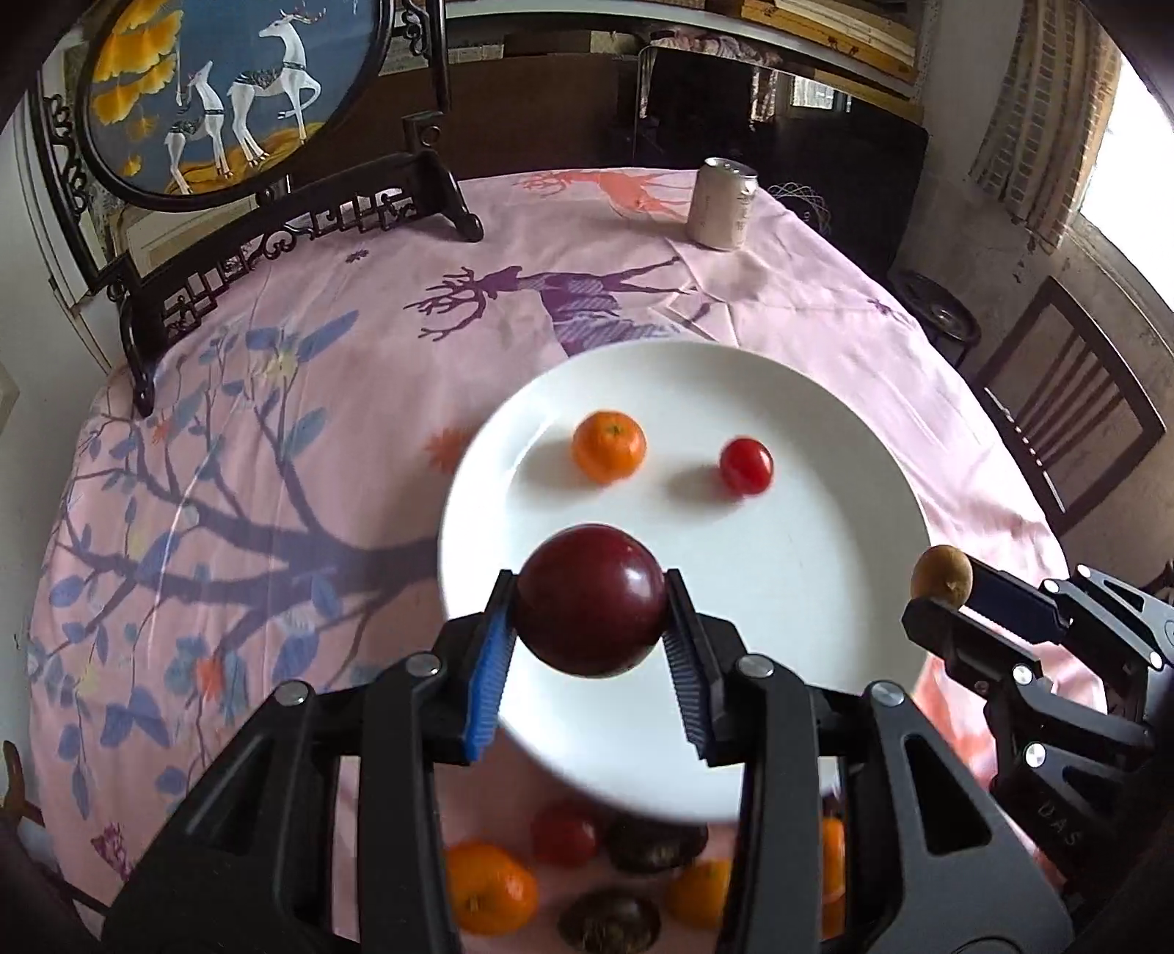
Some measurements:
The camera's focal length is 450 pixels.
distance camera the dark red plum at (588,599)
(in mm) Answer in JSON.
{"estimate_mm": 99}
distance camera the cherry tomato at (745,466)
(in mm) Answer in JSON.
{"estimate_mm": 226}
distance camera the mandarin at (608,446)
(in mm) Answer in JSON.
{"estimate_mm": 221}
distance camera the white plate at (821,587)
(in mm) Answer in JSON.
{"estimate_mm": 212}
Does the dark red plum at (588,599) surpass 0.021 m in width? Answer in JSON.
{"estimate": true}
